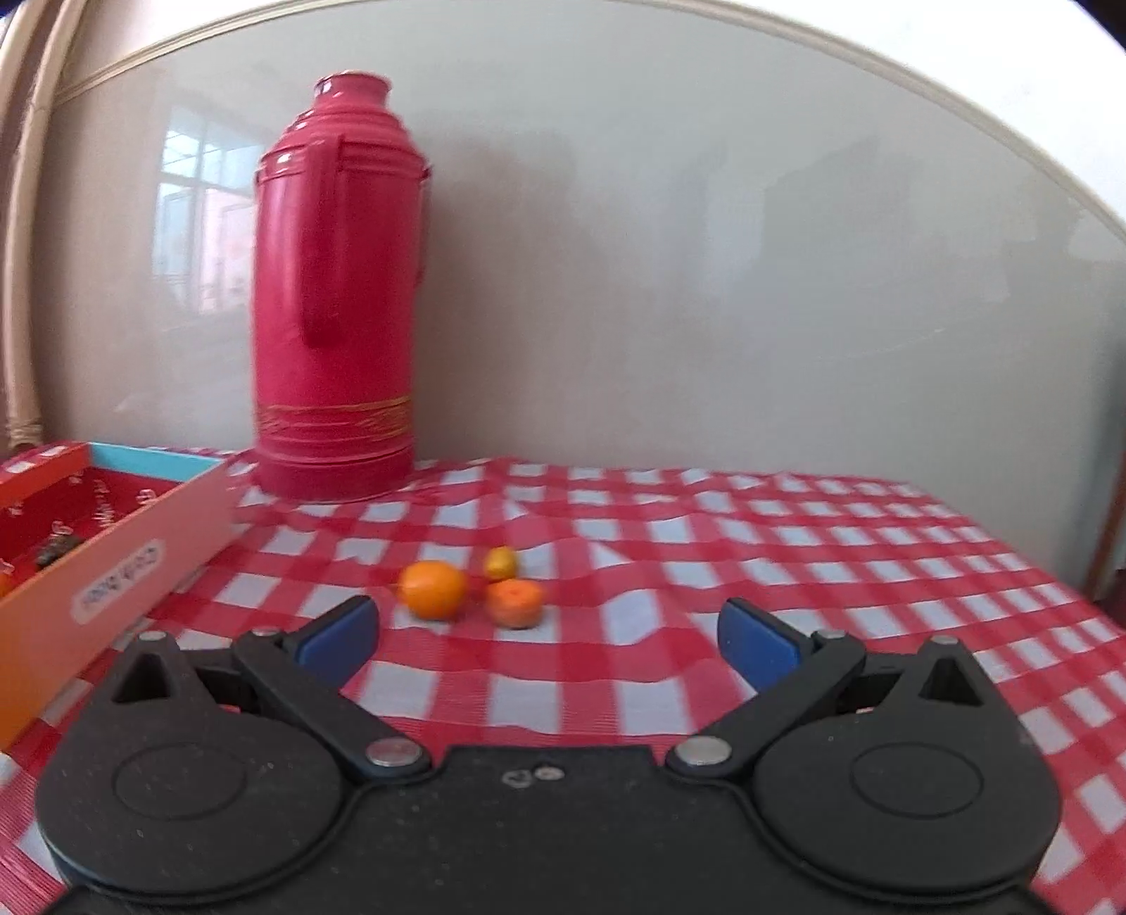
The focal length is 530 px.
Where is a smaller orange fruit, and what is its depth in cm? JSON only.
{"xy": [517, 601], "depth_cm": 26.6}
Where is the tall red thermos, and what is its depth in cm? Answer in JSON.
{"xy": [334, 296], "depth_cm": 34.9}
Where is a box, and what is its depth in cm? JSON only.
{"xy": [105, 563], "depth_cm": 19.2}
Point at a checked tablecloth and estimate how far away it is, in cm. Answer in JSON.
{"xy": [808, 550], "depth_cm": 37.6}
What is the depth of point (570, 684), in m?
0.229
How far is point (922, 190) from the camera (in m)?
0.464
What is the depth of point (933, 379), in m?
0.540
